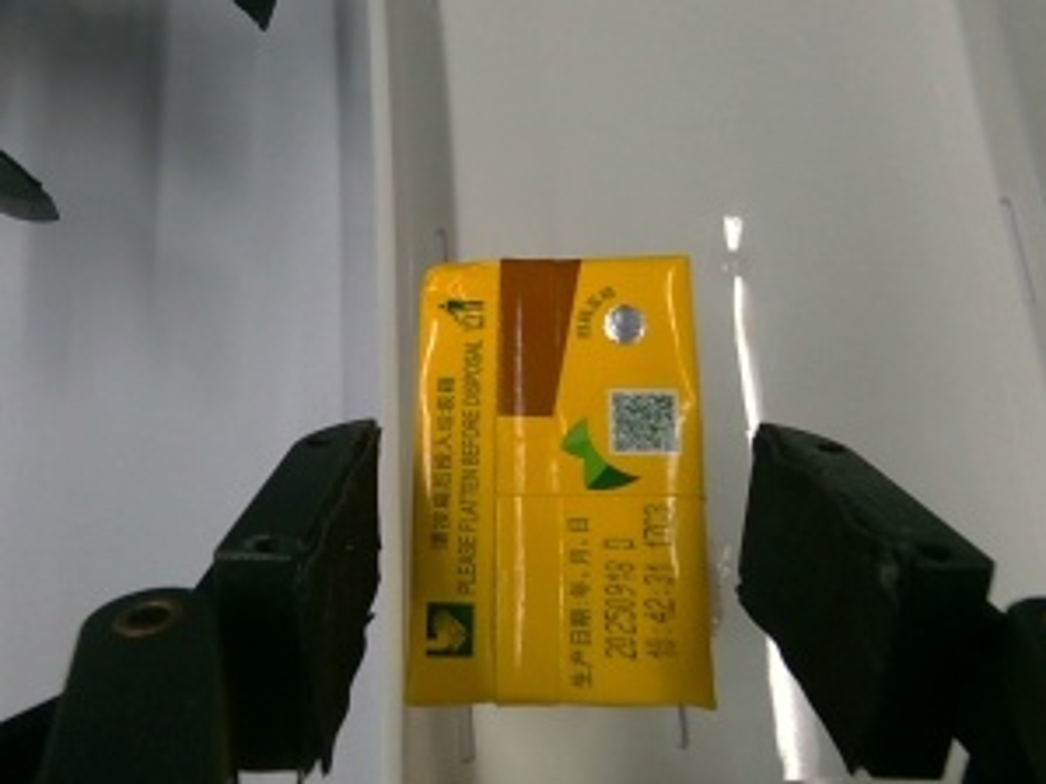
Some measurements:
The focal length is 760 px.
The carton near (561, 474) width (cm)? I'd put it at 3.7 cm.
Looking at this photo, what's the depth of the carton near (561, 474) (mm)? Estimated at 106 mm.
